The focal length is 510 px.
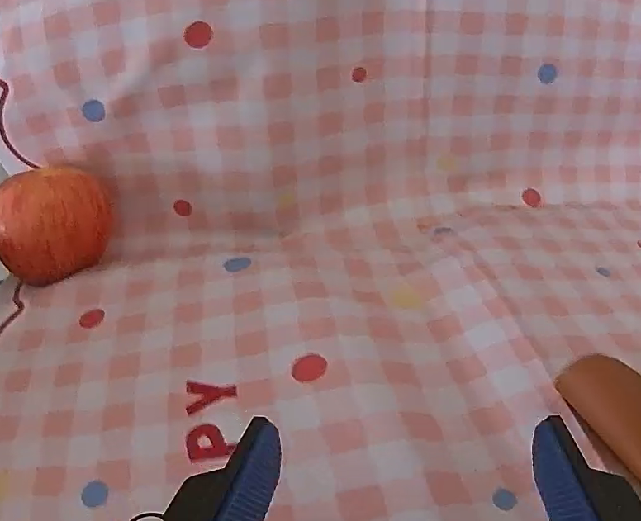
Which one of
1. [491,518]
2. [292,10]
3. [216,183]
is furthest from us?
[216,183]

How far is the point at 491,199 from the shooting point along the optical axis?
348mm

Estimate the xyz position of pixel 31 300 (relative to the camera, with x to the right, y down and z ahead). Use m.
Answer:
(-0.169, 0.020, 0.262)

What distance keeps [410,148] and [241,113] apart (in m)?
0.113

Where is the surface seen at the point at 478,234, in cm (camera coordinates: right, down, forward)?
(9.4, -1.6, 29.4)

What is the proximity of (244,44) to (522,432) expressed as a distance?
0.233 meters

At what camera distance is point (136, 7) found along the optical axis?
238mm

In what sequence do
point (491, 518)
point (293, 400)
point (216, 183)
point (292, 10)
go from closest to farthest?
point (491, 518) → point (293, 400) → point (292, 10) → point (216, 183)

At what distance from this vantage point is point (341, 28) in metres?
0.264

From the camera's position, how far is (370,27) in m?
0.270

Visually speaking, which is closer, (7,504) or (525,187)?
(7,504)

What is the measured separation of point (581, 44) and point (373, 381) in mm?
265

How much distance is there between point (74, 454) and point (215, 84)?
0.654ft

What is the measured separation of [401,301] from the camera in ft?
0.823

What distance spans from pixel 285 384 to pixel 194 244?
15.4 centimetres

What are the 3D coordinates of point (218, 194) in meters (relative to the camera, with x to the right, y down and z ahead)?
(-0.064, -0.041, 0.314)

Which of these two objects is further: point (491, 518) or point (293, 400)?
point (293, 400)

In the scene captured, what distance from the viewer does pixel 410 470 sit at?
164 millimetres

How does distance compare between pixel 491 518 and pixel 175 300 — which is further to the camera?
pixel 175 300

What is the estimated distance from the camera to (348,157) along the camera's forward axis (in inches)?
12.45

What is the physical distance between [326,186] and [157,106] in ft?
0.387

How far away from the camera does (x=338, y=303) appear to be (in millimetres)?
241

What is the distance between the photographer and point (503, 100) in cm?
31.1
